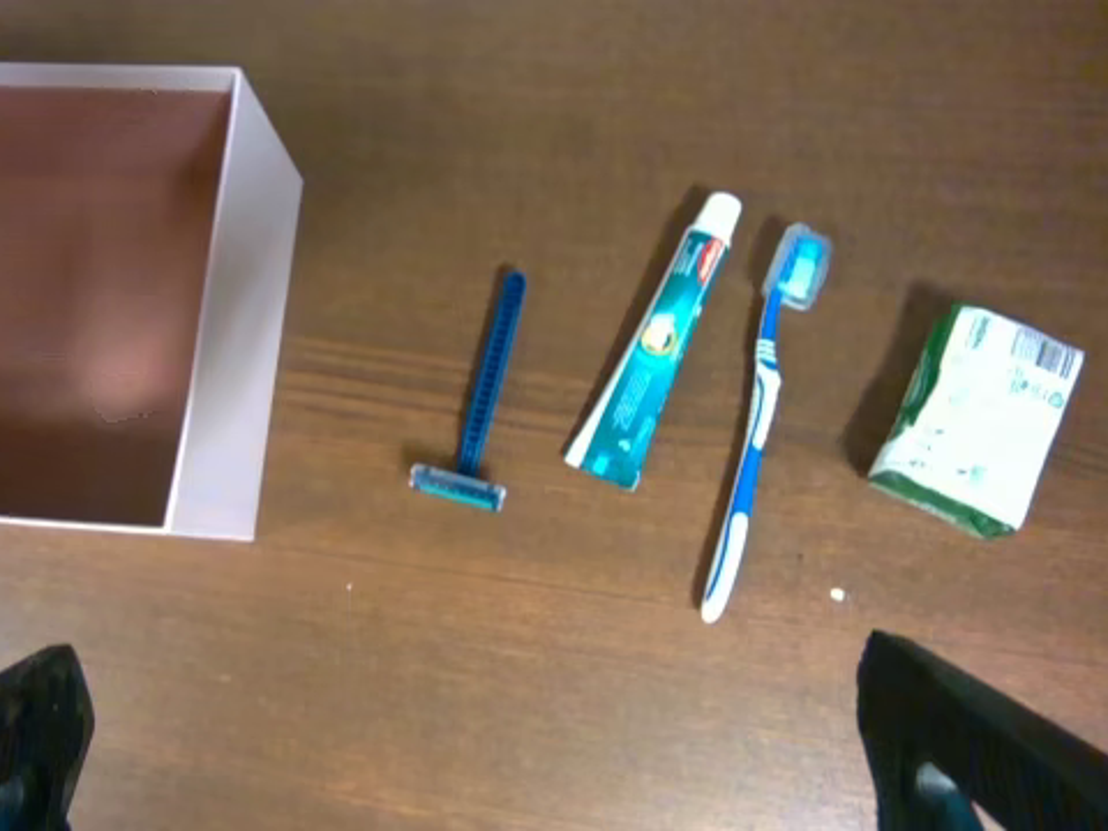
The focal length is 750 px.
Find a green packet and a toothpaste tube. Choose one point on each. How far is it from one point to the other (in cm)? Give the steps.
Green packet: pixel (963, 458), depth ≈ 30.9 cm
Toothpaste tube: pixel (608, 448), depth ≈ 34.5 cm
Offset in the image plane ≈ 14.1 cm
Depth offset = 34.5 - 30.9 = 3.6 cm
Straight-line distance = √(offset in the image plane² + depth offset²) = √(14.1² + 3.6²) = 14.6 cm
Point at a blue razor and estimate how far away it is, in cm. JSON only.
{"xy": [460, 485], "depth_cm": 34.2}
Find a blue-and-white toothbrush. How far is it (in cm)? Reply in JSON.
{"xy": [804, 255], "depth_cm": 35.2}
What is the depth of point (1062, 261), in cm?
35.4
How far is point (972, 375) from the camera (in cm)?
31.8
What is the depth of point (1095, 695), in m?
0.316
